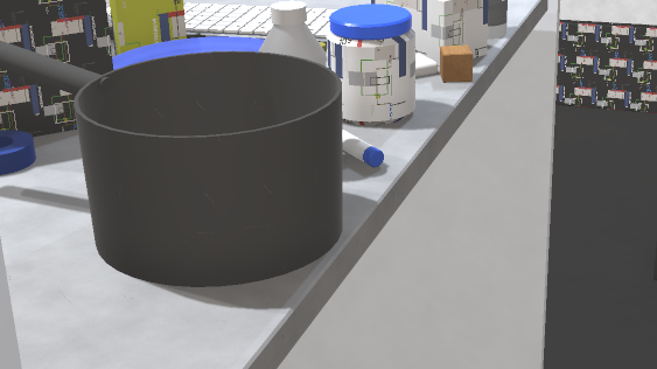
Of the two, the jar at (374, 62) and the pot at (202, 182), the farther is the jar.
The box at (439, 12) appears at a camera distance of 128 cm.
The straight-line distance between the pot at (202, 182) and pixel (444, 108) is 42 cm.
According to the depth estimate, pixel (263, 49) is 100 cm from the camera.
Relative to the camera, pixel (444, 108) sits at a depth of 117 cm.
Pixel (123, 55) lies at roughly 132 cm from the camera.
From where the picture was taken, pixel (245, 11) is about 148 cm away.
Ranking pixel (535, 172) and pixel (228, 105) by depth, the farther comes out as pixel (535, 172).
